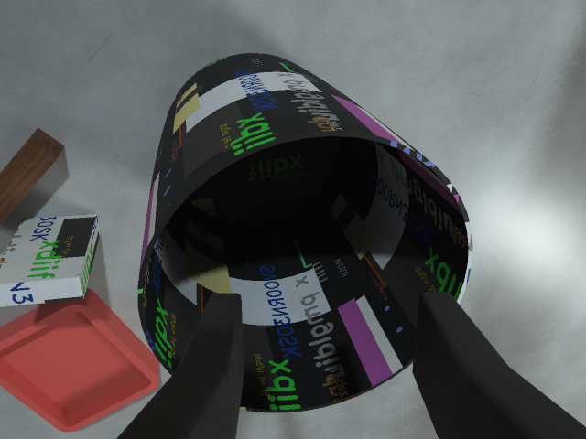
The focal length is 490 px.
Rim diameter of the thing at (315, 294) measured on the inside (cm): 11.2 cm
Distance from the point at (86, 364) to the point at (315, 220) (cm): 19.2 cm
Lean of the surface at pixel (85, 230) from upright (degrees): 0°
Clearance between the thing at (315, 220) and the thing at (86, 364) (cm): 9.0 cm
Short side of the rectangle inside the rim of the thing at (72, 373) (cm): 7.0 cm
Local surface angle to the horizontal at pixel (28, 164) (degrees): 0°
